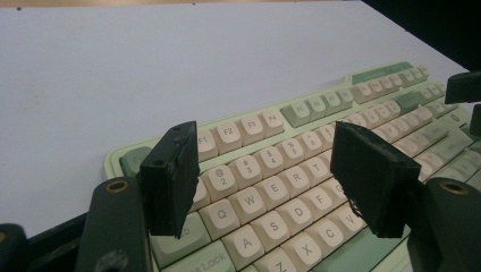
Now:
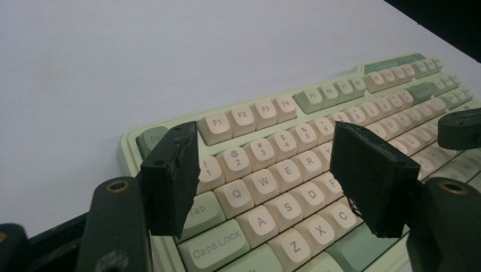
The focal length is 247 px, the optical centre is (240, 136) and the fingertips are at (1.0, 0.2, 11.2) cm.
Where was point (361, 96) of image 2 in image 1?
[349, 108]
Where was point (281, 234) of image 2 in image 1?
[268, 254]
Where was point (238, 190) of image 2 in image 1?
[224, 211]
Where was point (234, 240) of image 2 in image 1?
[218, 264]
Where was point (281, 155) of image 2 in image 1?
[268, 172]
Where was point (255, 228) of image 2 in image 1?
[240, 250]
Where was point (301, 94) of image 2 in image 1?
[288, 108]
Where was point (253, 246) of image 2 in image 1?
[238, 268]
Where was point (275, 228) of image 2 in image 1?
[260, 249]
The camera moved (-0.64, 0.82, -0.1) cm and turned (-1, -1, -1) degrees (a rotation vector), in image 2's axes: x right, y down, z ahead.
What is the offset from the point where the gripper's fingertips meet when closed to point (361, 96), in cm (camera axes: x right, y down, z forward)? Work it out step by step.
Same point in image 1: (349, 108)
Lens distortion: small
Without the rotation = (349, 108) rotated by (1, 1, 1) degrees = (355, 105)
Disparity in y = 105 - 96 = 9 px, too small to triangulate
Estimated depth ≈ 22.5 cm
Right of the camera = (x - centre x) * depth / focal length = (361 - 240) * 22.5 / 247 = 11.0 cm
Down from the camera = (y - centre y) * depth / focal length = (96 - 136) * 22.5 / 247 = -3.6 cm
From the fingertips = (right, down, depth) - fingertips = (11.0, -3.6, 22.5) - (1.0, 0.2, 11.2) = (10.0, -3.8, 11.3) cm
Between the fingers? no
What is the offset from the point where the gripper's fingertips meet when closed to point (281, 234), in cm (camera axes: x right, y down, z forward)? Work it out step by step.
Same point in image 1: (268, 254)
Lens distortion: small, but the shift is too small to rely on once the turn is undone
Estimated depth ≈ 13.2 cm
Right of the camera = (x - centre x) * depth / focal length = (281 - 240) * 13.2 / 247 = 2.2 cm
Down from the camera = (y - centre y) * depth / focal length = (234 - 136) * 13.2 / 247 = 5.2 cm
From the fingertips = (right, down, depth) - fingertips = (2.2, 5.2, 13.2) - (1.0, 0.2, 11.2) = (1.2, 5.0, 2.0) cm
Between the fingers? no
